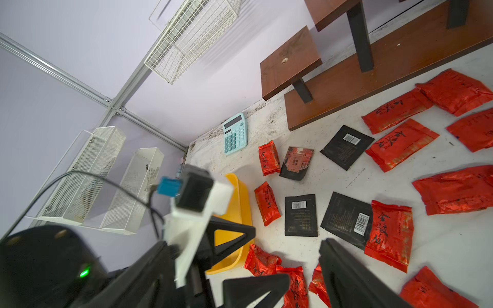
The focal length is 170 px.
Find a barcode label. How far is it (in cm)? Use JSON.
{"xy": [362, 222], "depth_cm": 32.7}
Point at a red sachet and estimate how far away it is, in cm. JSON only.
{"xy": [411, 136], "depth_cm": 33.0}
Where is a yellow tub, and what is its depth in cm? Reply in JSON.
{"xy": [240, 193], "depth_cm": 49.4}
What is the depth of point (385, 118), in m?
0.373
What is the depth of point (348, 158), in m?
0.393
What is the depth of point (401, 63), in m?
0.395
